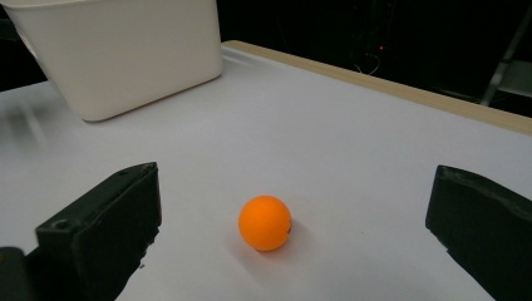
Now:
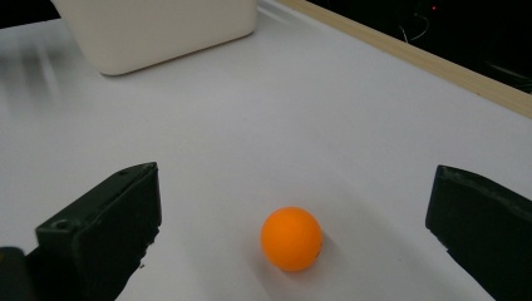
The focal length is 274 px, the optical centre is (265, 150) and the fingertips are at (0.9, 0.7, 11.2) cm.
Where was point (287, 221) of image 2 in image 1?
[260, 205]
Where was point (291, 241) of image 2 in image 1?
[264, 220]
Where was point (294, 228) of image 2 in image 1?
[266, 210]
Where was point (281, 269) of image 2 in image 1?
[259, 248]
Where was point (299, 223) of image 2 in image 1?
[271, 206]
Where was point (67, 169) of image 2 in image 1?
[57, 200]
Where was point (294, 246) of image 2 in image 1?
[266, 223]
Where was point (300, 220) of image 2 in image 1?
[271, 204]
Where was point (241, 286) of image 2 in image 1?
[226, 271]
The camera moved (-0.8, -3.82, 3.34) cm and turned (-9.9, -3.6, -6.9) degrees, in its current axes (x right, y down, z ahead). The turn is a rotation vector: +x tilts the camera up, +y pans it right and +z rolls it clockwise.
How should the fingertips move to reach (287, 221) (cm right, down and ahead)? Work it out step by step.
Match in image 1: (260, 205)
Lens distortion: small
Corrected for the turn = (260, 205) rotated by (9.9, 3.6, 6.9) degrees = (274, 157)
Disparity in y = 157 - 221 = -64 px
Pixels from centre = 157 - 150 = 7 px
Depth = (focal length * move down - pixels from centre * move ahead) / disparity = (274 * (-3.82) - 7 * 3.34) / (-64) = (-1046.68 - 23.38) / (-64) = -1070.06 / (-64) = 16.7 cm
Right of the camera = (x - centre x) * depth / focal length = (287 - 265) * 16.7 / 274 = 1.3 cm
Down from the camera = (y - centre y) * depth / focal length = (221 - 150) * 16.7 / 274 = 4.3 cm
From the fingertips = (right, down, depth) - fingertips = (1.3, 4.3, 16.7) - (0.9, 0.7, 11.2) = (0.4, 3.6, 5.5) cm
Between the fingers? no
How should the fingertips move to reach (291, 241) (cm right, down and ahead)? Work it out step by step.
Match in image 1: (264, 220)
Lens distortion: small
Corrected for the turn = (264, 220) rotated by (9.9, 3.6, 6.9) degrees = (276, 172)
Disparity in y = 172 - 241 = -69 px
Pixels from centre = 172 - 150 = 22 px
Depth = (focal length * move down - pixels from centre * move ahead) / disparity = (274 * (-3.82) - 22 * 3.34) / (-69) = (-1046.68 - 73.48) / (-69) = -1120.16 / (-69) = 16.2 cm
Right of the camera = (x - centre x) * depth / focal length = (291 - 265) * 16.2 / 274 = 1.5 cm
Down from the camera = (y - centre y) * depth / focal length = (241 - 150) * 16.2 / 274 = 5.4 cm
From the fingertips = (right, down, depth) - fingertips = (1.5, 5.4, 16.2) - (0.9, 0.7, 11.2) = (0.6, 4.7, 5.0) cm
Between the fingers? no
